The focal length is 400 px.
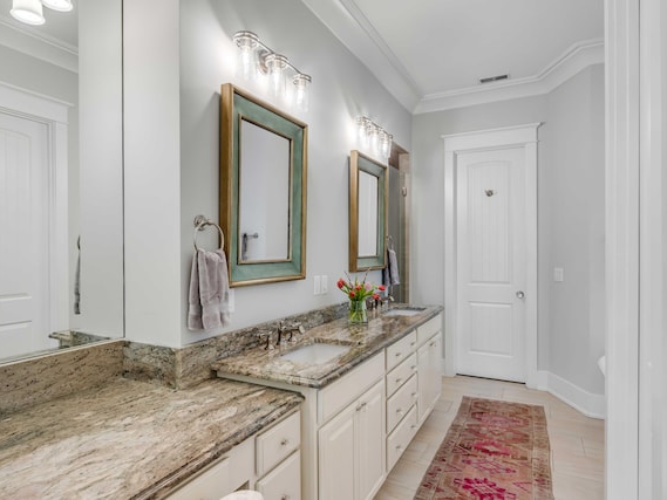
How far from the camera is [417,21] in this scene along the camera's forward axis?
2806mm

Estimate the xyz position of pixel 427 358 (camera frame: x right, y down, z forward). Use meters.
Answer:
(0.69, 0.80, 2.93)

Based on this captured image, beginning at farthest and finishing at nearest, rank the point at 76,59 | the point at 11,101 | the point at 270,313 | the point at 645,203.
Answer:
the point at 270,313 > the point at 76,59 > the point at 11,101 > the point at 645,203

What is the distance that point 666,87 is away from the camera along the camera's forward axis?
1.52 feet

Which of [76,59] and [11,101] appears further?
[76,59]

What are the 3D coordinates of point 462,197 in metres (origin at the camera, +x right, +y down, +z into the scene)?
(1.35, -0.55, 4.21)

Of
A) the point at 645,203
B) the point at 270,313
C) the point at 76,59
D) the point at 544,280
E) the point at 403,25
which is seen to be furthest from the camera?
the point at 544,280

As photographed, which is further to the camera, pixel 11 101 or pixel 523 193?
pixel 523 193

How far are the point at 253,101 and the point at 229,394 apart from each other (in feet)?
4.27

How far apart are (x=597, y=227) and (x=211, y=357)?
312cm

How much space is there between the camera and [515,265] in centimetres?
397

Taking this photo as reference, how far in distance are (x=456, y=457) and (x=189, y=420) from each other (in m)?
2.00

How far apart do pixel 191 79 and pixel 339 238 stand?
4.79 ft

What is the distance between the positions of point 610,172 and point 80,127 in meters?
1.75

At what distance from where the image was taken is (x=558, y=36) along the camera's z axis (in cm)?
304

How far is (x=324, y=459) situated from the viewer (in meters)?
1.55

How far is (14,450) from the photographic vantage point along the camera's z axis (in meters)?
1.04

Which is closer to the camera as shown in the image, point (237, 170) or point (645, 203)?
point (645, 203)

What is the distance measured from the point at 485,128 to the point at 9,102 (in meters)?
3.84

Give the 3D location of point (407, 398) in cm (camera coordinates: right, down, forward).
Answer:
(46, 93, 249)

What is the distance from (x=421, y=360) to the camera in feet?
9.15

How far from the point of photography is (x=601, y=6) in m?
2.63

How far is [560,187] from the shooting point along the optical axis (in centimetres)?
359
